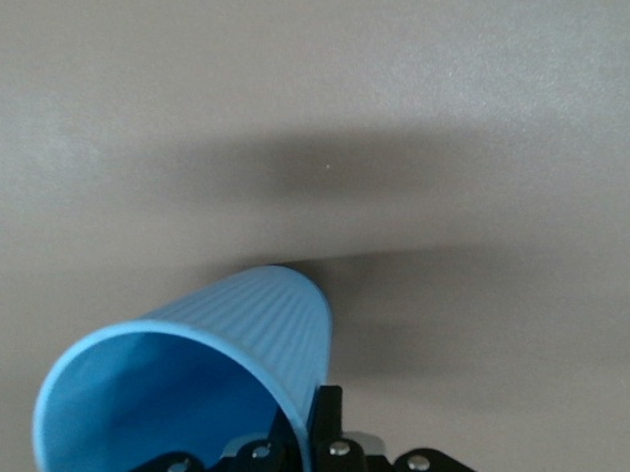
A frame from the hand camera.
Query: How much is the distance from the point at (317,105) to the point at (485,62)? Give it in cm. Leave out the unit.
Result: 7.2
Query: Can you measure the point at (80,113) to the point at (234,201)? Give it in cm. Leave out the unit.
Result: 8.6
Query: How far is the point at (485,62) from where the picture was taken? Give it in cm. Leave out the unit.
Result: 19.0
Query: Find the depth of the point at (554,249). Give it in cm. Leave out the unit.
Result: 19.9
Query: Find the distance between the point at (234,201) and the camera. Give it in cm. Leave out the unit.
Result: 22.7
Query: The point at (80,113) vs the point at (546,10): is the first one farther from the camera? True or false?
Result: true
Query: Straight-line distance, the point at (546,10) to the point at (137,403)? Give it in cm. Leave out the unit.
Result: 21.5
